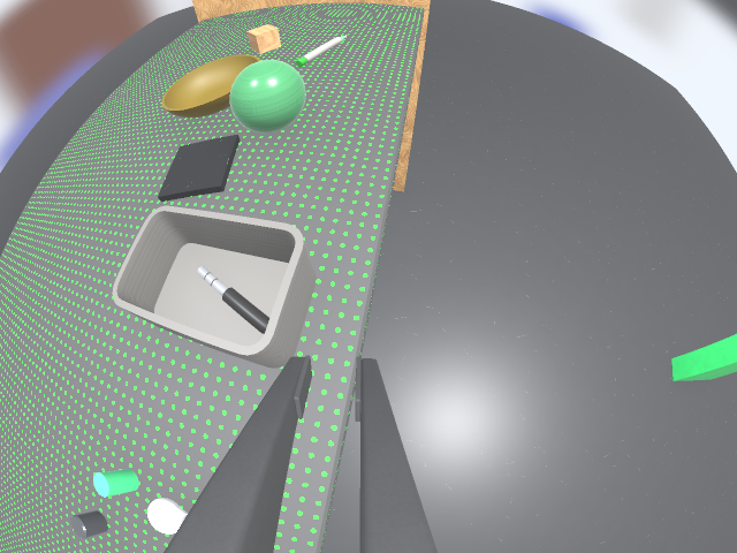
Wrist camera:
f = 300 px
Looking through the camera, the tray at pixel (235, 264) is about 0.182 meters away.
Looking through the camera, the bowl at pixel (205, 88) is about 0.278 meters away.
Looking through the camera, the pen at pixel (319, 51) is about 0.304 meters away.
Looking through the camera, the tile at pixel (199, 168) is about 0.216 meters away.
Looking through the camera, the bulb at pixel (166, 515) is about 0.100 meters away.
